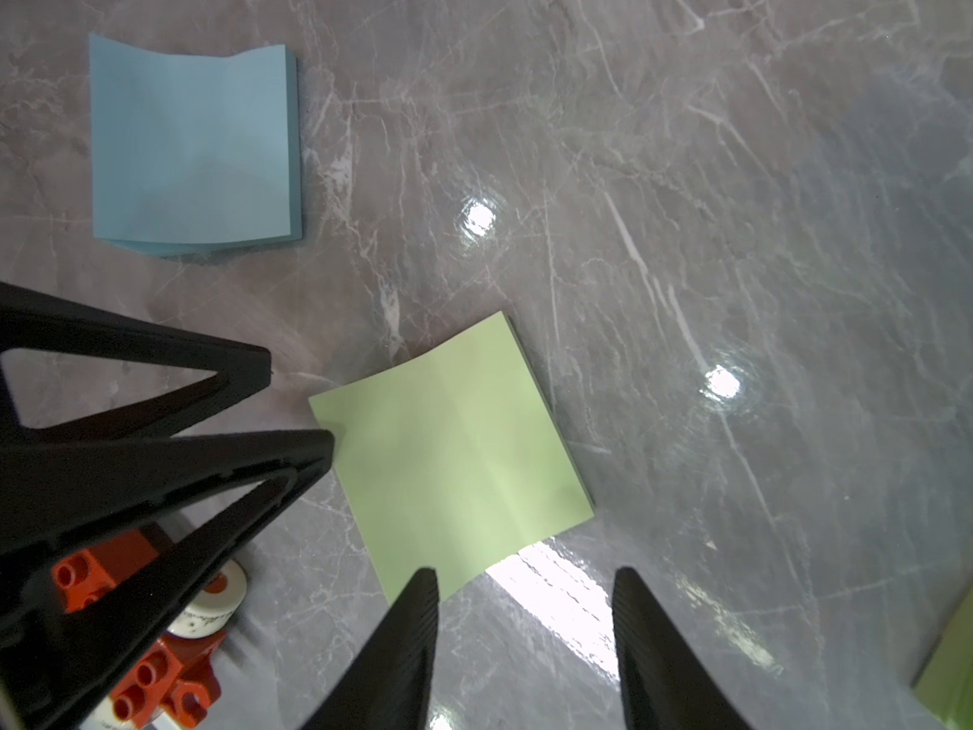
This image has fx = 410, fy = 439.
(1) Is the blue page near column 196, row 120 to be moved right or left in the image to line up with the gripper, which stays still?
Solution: right
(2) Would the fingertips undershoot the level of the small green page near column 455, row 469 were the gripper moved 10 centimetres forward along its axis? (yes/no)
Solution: no
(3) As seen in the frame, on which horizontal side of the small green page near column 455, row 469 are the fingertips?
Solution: right
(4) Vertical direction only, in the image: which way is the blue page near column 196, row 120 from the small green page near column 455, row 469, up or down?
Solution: up
